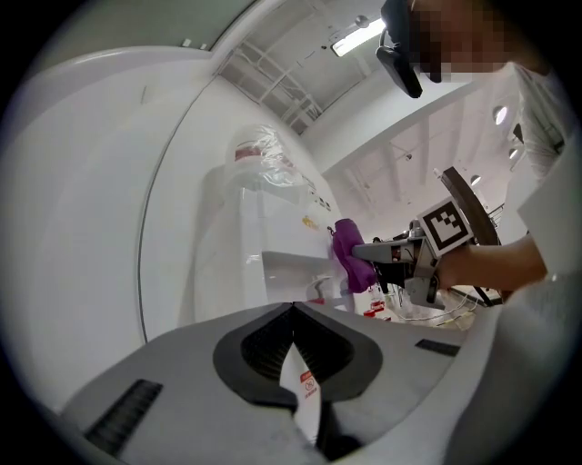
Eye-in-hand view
### What's farther from the viewpoint: the spot at (249,113) or the spot at (265,119)?
the spot at (265,119)

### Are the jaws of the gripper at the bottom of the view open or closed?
The gripper looks closed, with a thin white piece showing at its jaws.

### Camera-to-spot at (242,162) range?
35.3cm

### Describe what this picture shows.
A wide-angle view from a gripper shows a white surface with a plastic-wrapped item on it, while a person wearing a headset uses another hand-held gripper to hold something purple.

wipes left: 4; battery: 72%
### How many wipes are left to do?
There are 4 wipes left to do.

### Who's farther from the camera here, the cloth at (347,254) or the spot at (309,163)?
the spot at (309,163)

### Find the depth of the spot at (410,187).
413.6cm

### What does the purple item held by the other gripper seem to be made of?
Soft fabric

